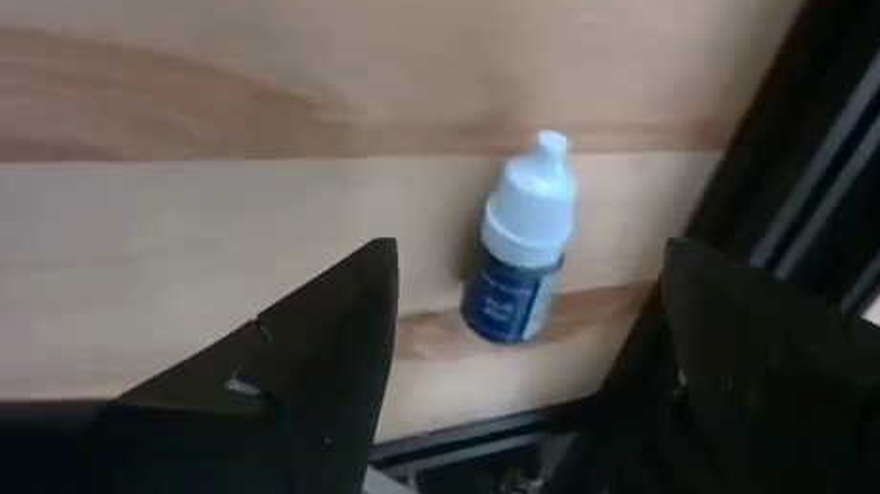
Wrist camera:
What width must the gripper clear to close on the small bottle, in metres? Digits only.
0.017

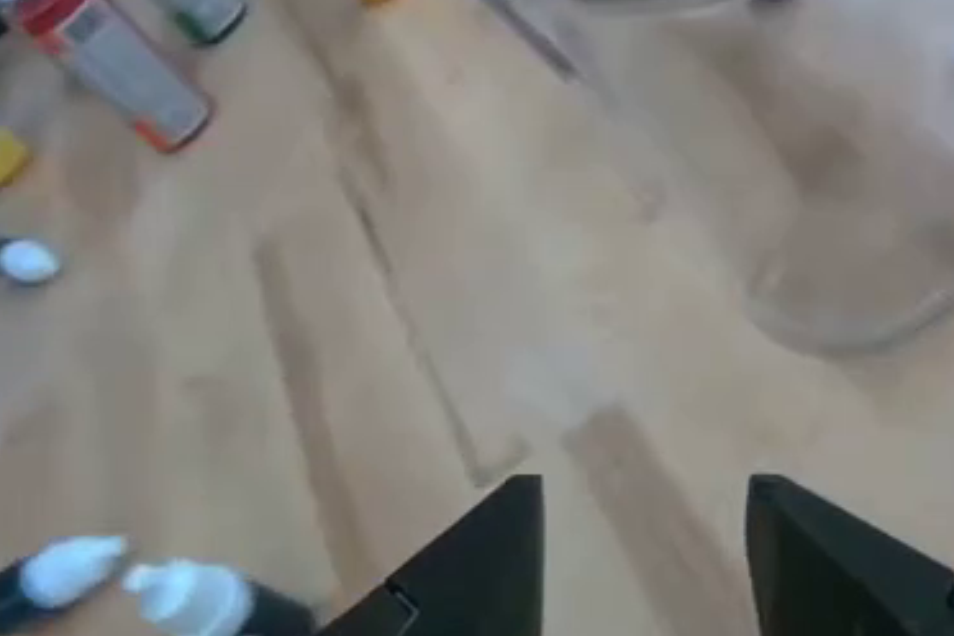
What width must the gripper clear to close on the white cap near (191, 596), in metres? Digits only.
0.016

